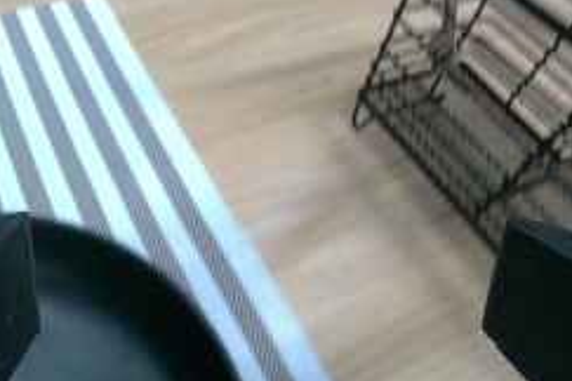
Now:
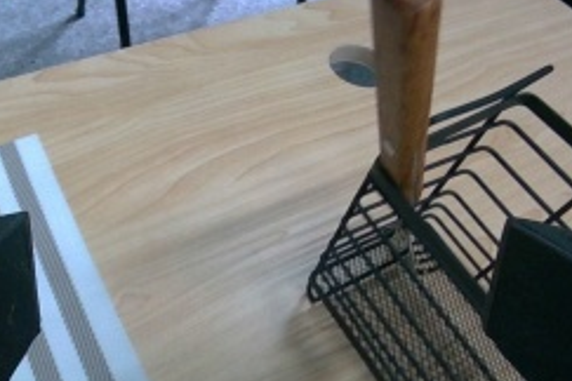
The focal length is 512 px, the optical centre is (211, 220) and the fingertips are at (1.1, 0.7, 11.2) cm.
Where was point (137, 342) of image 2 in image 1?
[199, 148]
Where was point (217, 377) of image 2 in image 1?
[272, 179]
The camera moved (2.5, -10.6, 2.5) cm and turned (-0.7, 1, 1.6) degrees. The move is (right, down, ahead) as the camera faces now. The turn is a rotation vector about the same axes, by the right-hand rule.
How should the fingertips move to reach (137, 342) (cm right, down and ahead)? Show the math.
Match in image 1: (199, 148)
Lens distortion: small
Without the rotation = (199, 148) rotated by (0.7, -1, -1.6) degrees = (188, 142)
Shift in y = 142 - 342 = -200 px
Pixels from centre = 142 - 220 = -78 px
Depth = (focal length * move down - pixels from centre * move ahead) / shift = (512 * (-10.6) - (-78) * 2.5) / (-200) = (-5427.2 - (-195)) / (-200) = -5232.2 / (-200) = 26.2 cm
Right of the camera = (x - centre x) * depth / focal length = (137 - 211) * 26.2 / 512 = -3.8 cm
Down from the camera = (y - centre y) * depth / focal length = (342 - 220) * 26.2 / 512 = 6.2 cm
Offset = (right, down, depth) - fingertips = (-3.8, 6.2, 26.2) - (1.1, 0.7, 11.2) = (-4.9, 5.5, 15.0) cm
Would closing now pinch that exact spot? no
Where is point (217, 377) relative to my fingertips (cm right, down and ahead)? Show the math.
Match in image 1: (272, 179)
Lens distortion: small
Without the rotation = (272, 179) rotated by (0.7, -1, -1.6) degrees = (262, 171)
Shift in y = 171 - 377 = -206 px
Pixels from centre = 171 - 220 = -49 px
Depth = (focal length * move down - pixels from centre * move ahead) / shift = (512 * (-10.6) - (-49) * 2.5) / (-206) = (-5427.2 - (-122.5)) / (-206) = -5304.7 / (-206) = 25.8 cm
Right of the camera = (x - centre x) * depth / focal length = (217 - 211) * 25.8 / 512 = 0.3 cm
Down from the camera = (y - centre y) * depth / focal length = (377 - 220) * 25.8 / 512 = 7.9 cm
Offset = (right, down, depth) - fingertips = (0.3, 7.9, 25.8) - (1.1, 0.7, 11.2) = (-0.8, 7.2, 14.6) cm
Would closing now pinch that exact spot? no
